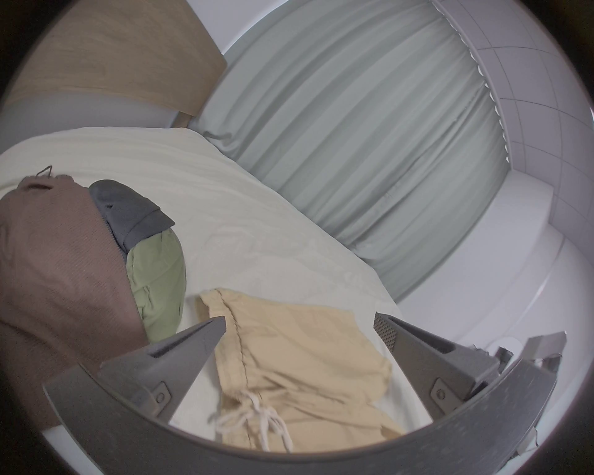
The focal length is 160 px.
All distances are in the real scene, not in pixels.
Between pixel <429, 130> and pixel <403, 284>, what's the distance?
1622 mm
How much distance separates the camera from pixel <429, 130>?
895 mm
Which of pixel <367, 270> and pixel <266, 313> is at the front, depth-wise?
Pixel <266, 313>
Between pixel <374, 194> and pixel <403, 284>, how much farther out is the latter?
494 mm
